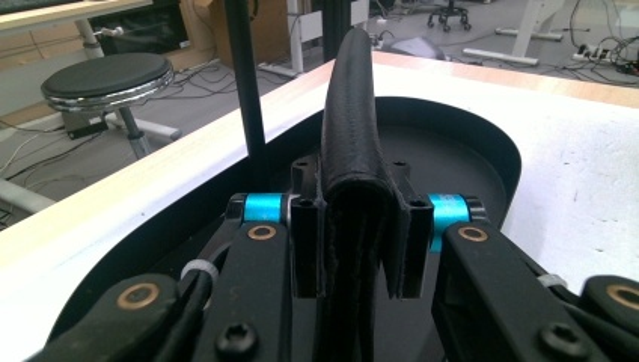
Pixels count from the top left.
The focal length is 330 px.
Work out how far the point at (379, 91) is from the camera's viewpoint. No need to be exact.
0.37 meters
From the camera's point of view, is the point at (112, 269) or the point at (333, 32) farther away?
The point at (333, 32)
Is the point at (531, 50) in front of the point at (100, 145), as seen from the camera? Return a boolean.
False
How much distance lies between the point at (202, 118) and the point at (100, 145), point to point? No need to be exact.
0.50 meters
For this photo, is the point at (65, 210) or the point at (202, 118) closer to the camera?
The point at (65, 210)
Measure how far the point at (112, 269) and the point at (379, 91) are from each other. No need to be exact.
0.31 meters
